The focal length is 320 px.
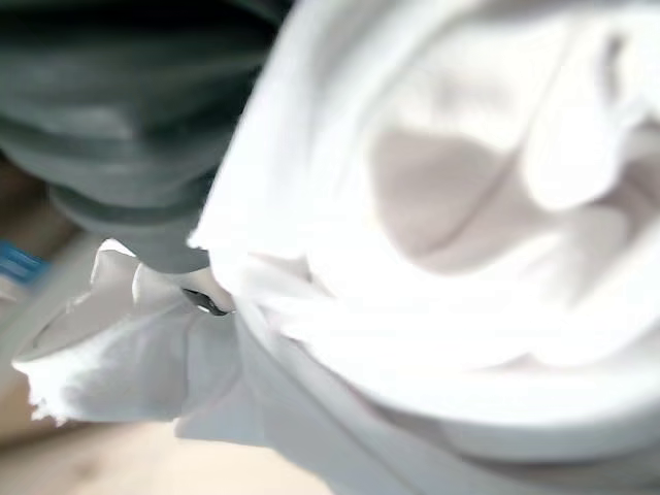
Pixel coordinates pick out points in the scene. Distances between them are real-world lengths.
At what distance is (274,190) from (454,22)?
0.044m

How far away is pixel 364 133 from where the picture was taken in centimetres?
6.5

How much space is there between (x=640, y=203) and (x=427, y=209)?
0.140 ft

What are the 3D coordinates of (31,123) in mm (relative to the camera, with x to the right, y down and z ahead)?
(-59, -29, 68)

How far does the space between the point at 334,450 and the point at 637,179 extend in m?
0.103

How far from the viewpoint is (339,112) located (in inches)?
2.51

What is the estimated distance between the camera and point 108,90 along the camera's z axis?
60 millimetres

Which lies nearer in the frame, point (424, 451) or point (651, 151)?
point (651, 151)

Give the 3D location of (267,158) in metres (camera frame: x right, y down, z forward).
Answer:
(-0.010, -0.022, 0.068)

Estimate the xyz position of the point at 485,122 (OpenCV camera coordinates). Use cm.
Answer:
(3.3, -2.8, 6.4)

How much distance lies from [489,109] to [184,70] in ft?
0.191

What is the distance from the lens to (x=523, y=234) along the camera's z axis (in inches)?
2.65

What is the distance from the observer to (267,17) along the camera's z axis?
56mm

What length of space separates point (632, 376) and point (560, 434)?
22 millimetres

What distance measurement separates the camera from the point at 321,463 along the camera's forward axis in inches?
4.20

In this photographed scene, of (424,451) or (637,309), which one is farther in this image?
(424,451)

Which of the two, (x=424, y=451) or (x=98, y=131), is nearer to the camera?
(x=98, y=131)

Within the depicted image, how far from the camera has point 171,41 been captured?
0.188ft

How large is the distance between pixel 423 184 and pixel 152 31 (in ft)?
0.187

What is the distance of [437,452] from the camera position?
0.300ft

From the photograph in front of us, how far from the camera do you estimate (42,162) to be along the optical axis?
0.074 m
